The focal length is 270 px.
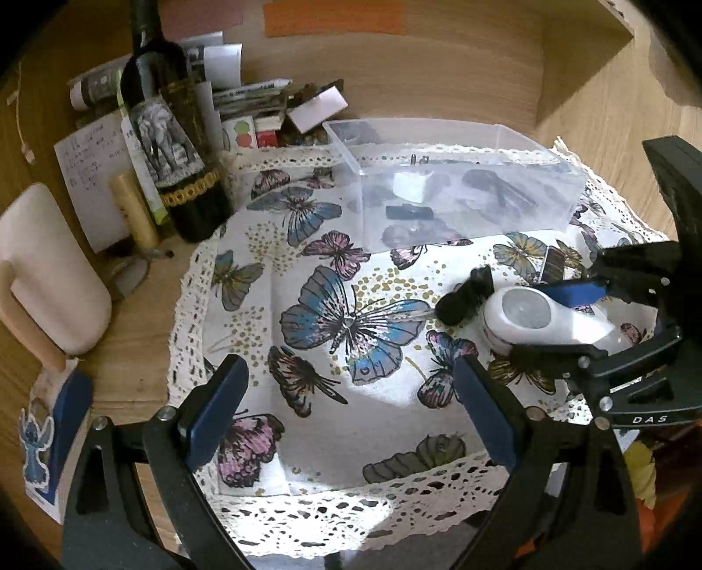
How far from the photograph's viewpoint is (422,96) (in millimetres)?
356

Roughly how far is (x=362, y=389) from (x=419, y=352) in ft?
0.14

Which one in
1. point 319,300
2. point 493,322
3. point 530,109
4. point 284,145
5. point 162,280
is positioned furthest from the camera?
point 530,109

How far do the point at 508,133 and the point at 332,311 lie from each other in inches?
13.37

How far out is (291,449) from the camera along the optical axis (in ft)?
0.37

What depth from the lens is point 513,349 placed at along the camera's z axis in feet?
0.43

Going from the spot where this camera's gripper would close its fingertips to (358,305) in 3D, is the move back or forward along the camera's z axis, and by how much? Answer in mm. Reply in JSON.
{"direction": "forward", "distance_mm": 48}

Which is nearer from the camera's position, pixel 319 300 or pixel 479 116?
pixel 319 300

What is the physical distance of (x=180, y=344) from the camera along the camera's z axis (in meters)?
0.16

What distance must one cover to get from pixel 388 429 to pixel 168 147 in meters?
0.27

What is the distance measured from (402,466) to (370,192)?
0.16 metres

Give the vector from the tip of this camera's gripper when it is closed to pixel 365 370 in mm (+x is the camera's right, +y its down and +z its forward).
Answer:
(8, 15, 17)

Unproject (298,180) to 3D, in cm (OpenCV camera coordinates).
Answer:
(-6.2, -12.1, 29.7)

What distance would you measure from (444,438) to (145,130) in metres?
0.31

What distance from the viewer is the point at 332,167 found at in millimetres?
310

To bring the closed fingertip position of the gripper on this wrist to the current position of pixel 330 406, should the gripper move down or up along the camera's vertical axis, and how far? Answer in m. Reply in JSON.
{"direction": "down", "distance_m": 0.030}

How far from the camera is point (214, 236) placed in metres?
0.24

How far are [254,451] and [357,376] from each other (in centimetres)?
7.1

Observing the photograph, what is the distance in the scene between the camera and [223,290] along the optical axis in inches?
7.52

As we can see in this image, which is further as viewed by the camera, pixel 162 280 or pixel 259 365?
pixel 162 280

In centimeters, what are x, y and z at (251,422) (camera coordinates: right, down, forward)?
(-5.3, 7.3, 12.2)

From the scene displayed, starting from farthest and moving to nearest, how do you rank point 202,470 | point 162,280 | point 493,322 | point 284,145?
point 284,145 → point 162,280 → point 493,322 → point 202,470

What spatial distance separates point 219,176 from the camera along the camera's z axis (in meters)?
0.24

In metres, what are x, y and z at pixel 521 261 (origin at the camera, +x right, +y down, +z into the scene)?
(0.152, -0.020, 0.206)

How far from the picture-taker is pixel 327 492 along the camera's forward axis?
0.10 metres

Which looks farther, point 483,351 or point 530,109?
point 530,109

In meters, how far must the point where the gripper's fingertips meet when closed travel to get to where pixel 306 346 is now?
0.04
